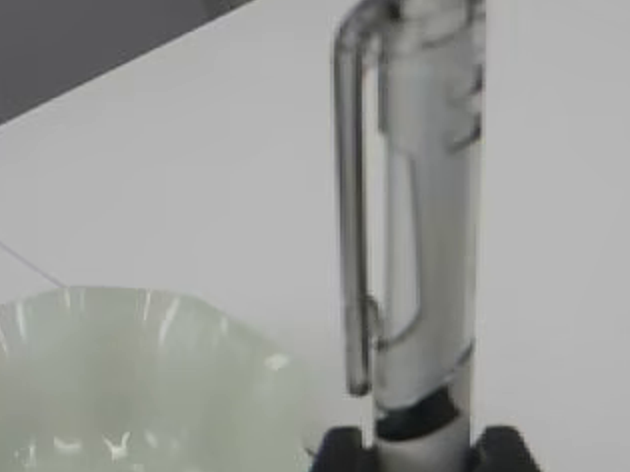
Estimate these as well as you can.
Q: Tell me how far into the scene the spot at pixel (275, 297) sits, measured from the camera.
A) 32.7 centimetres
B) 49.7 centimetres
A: B) 49.7 centimetres
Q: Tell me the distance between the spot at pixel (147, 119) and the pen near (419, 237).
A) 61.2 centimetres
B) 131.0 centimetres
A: A) 61.2 centimetres
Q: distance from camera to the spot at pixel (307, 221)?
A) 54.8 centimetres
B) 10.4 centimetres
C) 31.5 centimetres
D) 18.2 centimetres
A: A) 54.8 centimetres
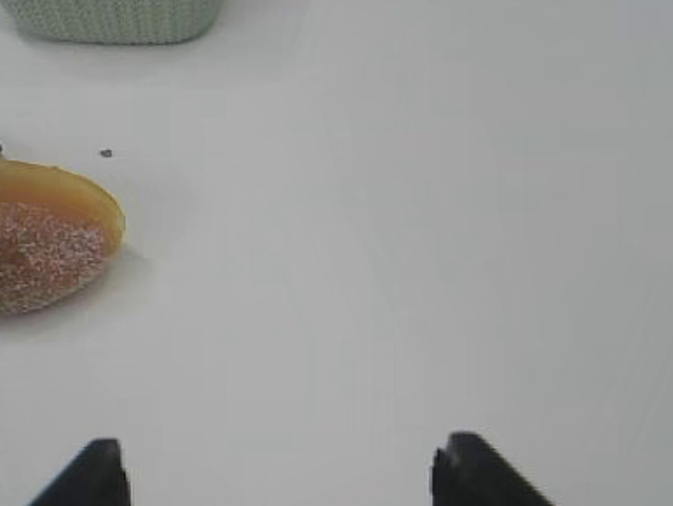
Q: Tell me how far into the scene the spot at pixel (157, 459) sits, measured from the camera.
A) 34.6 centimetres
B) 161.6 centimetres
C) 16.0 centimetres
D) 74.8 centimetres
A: A) 34.6 centimetres
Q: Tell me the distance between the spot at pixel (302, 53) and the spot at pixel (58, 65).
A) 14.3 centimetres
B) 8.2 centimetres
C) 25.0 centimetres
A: A) 14.3 centimetres
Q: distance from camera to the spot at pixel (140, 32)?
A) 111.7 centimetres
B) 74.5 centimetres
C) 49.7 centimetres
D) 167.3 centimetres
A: C) 49.7 centimetres
